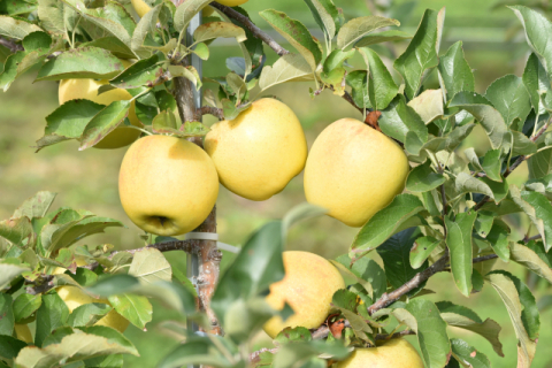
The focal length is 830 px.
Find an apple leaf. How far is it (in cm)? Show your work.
Pixel: (419, 54)
Edge pixels: (406, 94), (434, 10)
Size in the image = √((434 − 406)² + (94 − 10)²) = 89 px
Real size ≈ 6.9 cm
Distance = focal length × real size / size in the image = 830 × 6.9 / 89 = 64.3 cm
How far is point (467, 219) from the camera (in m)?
0.61
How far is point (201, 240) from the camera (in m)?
0.70
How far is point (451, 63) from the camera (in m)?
0.64
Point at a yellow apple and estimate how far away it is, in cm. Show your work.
Pixel: (354, 171)
Edge pixels: (311, 202), (392, 140)
Size in the image = √((392 − 311)² + (202 − 140)²) = 102 px
Real size ≈ 8.2 cm
Distance = focal length × real size / size in the image = 830 × 8.2 / 102 = 66.7 cm
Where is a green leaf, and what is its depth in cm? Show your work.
Pixel: (248, 274)
Edge pixels: (216, 314), (281, 223)
Size in the image = √((281 − 216)² + (314 − 223)²) = 112 px
Real size ≈ 6.2 cm
Distance = focal length × real size / size in the image = 830 × 6.2 / 112 = 45.9 cm
